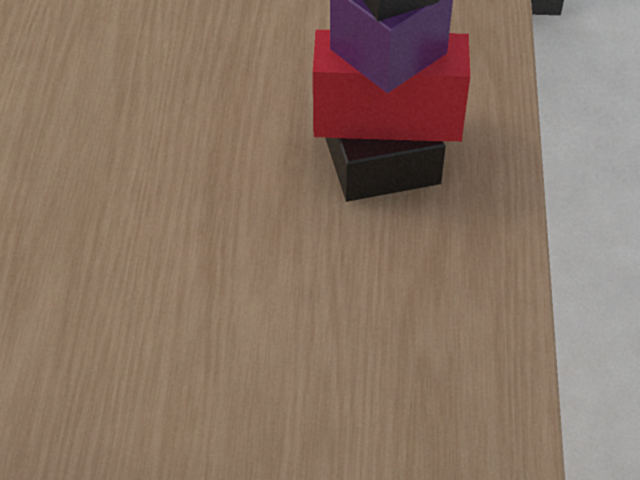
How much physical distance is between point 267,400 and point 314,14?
286 millimetres

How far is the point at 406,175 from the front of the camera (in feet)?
2.16

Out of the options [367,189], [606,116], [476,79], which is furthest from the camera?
[606,116]

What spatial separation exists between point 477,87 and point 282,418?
0.26m

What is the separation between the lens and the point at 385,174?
65.3 cm

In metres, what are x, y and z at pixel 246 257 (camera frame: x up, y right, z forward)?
(-0.010, -0.040, 0.642)

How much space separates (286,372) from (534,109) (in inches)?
9.24

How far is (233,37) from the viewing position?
0.75 metres

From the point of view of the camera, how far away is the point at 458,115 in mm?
630

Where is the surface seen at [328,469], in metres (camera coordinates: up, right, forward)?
(-0.110, 0.004, 0.565)

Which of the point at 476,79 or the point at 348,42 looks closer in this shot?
the point at 348,42

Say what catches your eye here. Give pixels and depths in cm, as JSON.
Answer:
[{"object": "block", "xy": [396, 110], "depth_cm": 62.9}]

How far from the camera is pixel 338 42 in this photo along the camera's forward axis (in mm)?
608

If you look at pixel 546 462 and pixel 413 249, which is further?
pixel 413 249

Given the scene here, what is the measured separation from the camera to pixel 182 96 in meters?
0.72

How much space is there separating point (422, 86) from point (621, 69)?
126.7 centimetres

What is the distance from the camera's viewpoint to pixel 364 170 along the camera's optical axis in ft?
2.12

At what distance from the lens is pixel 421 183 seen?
66.7 cm
